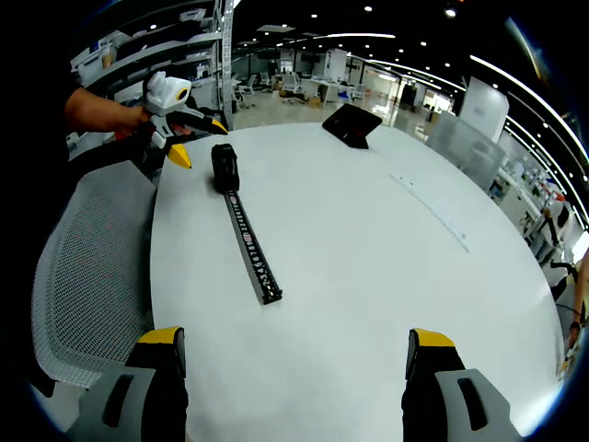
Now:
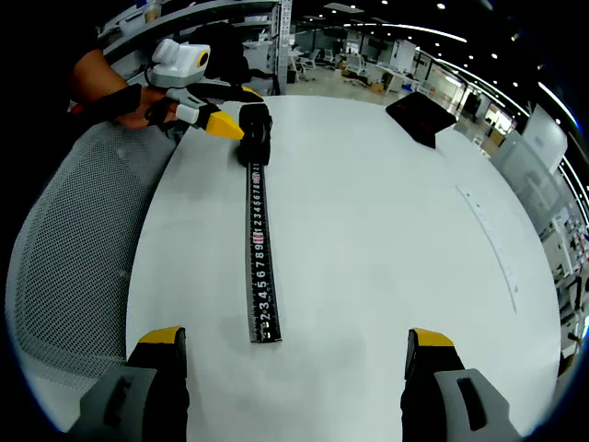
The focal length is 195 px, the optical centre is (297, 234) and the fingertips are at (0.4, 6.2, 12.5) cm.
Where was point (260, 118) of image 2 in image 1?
[228, 155]
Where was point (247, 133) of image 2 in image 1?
[220, 168]
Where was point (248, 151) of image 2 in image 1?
[222, 181]
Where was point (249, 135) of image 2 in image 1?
[224, 170]
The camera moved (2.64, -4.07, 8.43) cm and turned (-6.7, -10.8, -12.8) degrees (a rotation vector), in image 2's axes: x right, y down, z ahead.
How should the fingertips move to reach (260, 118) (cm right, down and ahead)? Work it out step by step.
Same point in image 1: (228, 155)
Lens distortion: significant, but it mostly cancels in the depth
With the camera's turn undone = (228, 155) rotated by (6.7, 10.8, 12.8) degrees = (286, 121)
Parallax in x = 286 - 260 = 26 px
Pixels from centre = 286 - 297 = -11 px
Depth = (focal length · move right - pixels from centre · move ahead) / parallax = (195 · 2.64 - (-11) · 8.43) / 26 = (514.8 - (-92.73)) / 26 = 607.53 / 26 = 23.4 cm
Right of the camera ≈ -5.1 cm
Down from the camera ≈ -16.2 cm
From the fingertips = (right, down, depth) - fingertips = (-5.1, -16.2, 23.4) - (0.4, 6.2, 12.5) = (-5.5, -22.4, 10.9) cm
Is that point where the fingertips would close? no
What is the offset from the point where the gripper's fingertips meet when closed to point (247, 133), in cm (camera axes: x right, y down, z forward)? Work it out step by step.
Same point in image 1: (220, 168)
Lens distortion: significant, but it mostly cancels in the depth
With the camera's turn undone = (220, 168) rotated by (6.7, 10.8, 12.8) degrees = (276, 134)
Parallax in x = 276 - 247 = 29 px
Pixels from centre = 276 - 297 = -21 px
Depth = (focal length · move right - pixels from centre · move ahead) / parallax = (195 · 2.64 - (-21) · 8.43) / 29 = (514.8 - (-177.03)) / 29 = 691.83 / 29 = 23.9 cm
Right of the camera ≈ -7.0 cm
Down from the camera ≈ -14.1 cm
From the fingertips = (right, down, depth) - fingertips = (-7.0, -14.1, 23.9) - (0.4, 6.2, 12.5) = (-7.4, -20.3, 11.4) cm
Is that point where the fingertips would close? no
